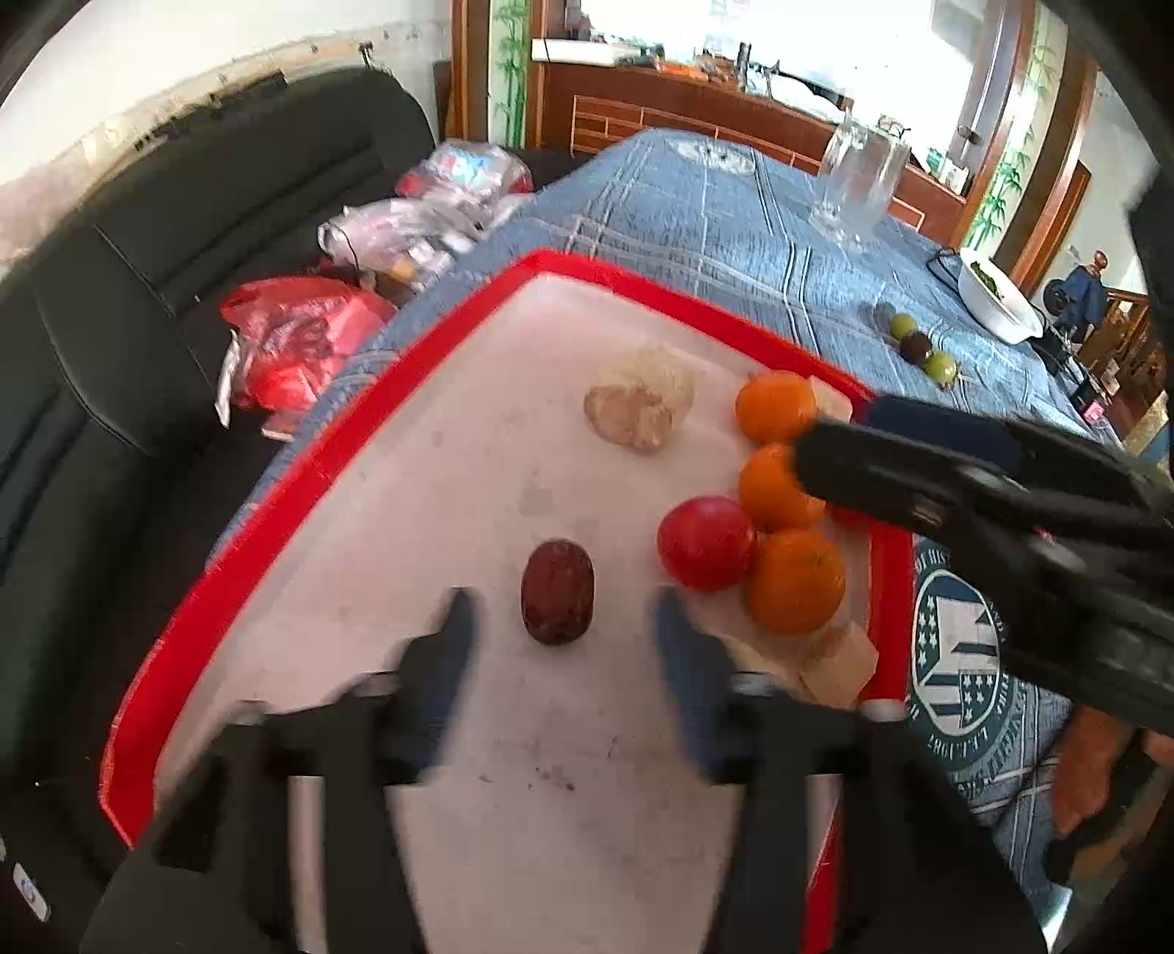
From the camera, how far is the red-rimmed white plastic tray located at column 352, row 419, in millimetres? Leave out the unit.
135

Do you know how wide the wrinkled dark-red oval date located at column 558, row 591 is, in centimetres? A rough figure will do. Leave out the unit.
2

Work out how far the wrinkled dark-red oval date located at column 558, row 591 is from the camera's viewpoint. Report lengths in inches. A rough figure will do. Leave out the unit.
5

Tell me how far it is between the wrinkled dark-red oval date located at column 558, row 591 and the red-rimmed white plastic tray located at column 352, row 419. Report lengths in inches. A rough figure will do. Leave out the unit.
3

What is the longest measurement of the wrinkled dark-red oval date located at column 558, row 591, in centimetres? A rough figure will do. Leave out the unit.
3

